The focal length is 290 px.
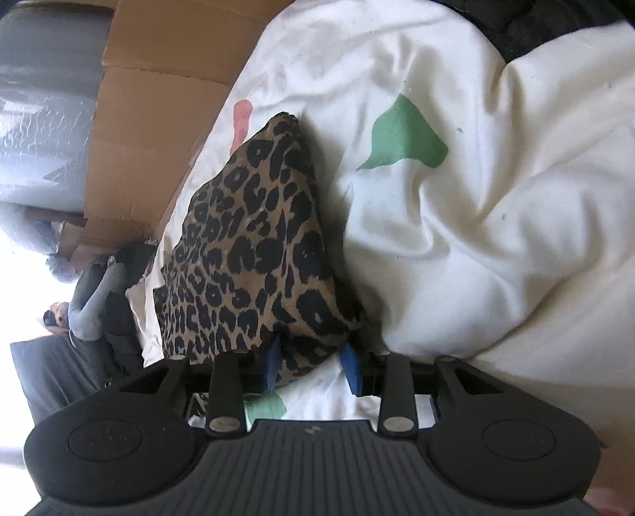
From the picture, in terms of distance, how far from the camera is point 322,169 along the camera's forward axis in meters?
0.168

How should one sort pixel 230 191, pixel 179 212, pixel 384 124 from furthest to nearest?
pixel 179 212, pixel 230 191, pixel 384 124

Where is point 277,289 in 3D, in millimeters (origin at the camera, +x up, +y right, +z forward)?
(-11, -18, 139)

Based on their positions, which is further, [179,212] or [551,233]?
[179,212]

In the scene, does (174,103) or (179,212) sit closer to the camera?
(174,103)

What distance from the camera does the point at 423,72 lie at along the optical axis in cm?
11.3

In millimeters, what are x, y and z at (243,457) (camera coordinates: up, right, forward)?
(-36, -13, 45)

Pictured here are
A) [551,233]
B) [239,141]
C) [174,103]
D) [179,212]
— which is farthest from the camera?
[179,212]

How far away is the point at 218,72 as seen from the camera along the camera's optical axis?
0.334 m

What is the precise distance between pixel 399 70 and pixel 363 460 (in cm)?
16.3

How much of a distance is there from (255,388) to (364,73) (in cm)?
17.1

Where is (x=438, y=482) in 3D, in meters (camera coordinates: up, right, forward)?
(-0.038, 0.022, 0.037)

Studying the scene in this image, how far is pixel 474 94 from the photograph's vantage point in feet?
0.307

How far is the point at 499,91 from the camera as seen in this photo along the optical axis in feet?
0.278

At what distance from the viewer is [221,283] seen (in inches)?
7.61

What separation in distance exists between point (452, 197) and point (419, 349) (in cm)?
6.3

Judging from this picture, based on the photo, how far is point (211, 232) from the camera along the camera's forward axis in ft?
0.739

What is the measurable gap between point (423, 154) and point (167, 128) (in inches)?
18.28

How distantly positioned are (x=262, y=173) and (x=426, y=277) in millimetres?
119

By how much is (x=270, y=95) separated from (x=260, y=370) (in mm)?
253

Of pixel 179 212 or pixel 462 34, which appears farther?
pixel 179 212

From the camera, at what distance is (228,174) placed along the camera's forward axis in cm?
20.9

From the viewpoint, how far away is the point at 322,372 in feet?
0.507
